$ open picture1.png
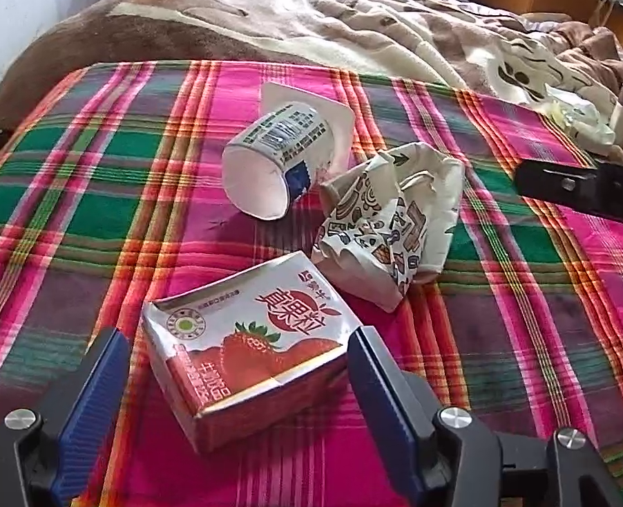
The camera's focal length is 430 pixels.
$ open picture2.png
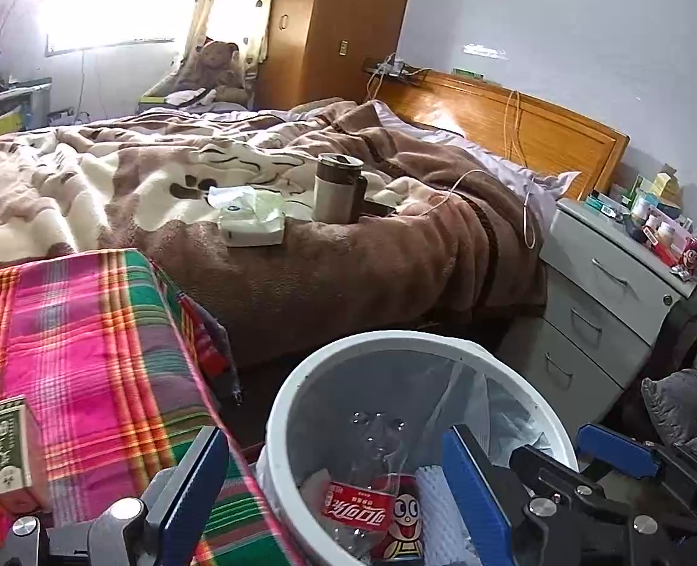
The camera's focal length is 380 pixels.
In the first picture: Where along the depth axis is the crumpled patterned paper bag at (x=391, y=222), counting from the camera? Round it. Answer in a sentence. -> The estimated depth of the crumpled patterned paper bag at (x=391, y=222) from the camera is 20 centimetres.
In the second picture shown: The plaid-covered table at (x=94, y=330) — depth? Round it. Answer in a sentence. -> The depth of the plaid-covered table at (x=94, y=330) is 26 centimetres.
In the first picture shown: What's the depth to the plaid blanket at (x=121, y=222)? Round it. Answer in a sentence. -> In camera coordinates, the plaid blanket at (x=121, y=222) has a depth of 22 centimetres.
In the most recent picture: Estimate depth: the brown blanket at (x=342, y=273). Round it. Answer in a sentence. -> In camera coordinates, the brown blanket at (x=342, y=273) has a depth of 60 centimetres.
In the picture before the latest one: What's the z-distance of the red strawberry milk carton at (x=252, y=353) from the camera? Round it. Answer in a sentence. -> The red strawberry milk carton at (x=252, y=353) is at a depth of 14 centimetres.
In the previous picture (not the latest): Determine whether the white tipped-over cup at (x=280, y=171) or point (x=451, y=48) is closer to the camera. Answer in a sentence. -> Comparing the white tipped-over cup at (x=280, y=171) with point (x=451, y=48), the nearer to the camera is the white tipped-over cup at (x=280, y=171).
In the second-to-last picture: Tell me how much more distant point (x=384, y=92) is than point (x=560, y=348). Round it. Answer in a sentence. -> The extra depth of point (x=384, y=92) over point (x=560, y=348) is 18 centimetres.
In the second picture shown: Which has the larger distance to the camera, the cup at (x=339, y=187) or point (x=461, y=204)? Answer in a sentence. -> Comparing point (x=461, y=204) and the cup at (x=339, y=187), the more distant object is point (x=461, y=204).
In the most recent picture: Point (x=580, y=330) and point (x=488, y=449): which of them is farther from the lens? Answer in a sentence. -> When point (x=580, y=330) and point (x=488, y=449) are compared by camera distance, the farther is point (x=580, y=330).
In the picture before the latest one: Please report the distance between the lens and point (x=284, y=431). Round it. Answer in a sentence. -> The distance from the camera to point (x=284, y=431) comes out to 15 centimetres.
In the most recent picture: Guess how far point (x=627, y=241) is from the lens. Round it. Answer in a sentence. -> Seen from the camera, point (x=627, y=241) lies at a depth of 68 centimetres.
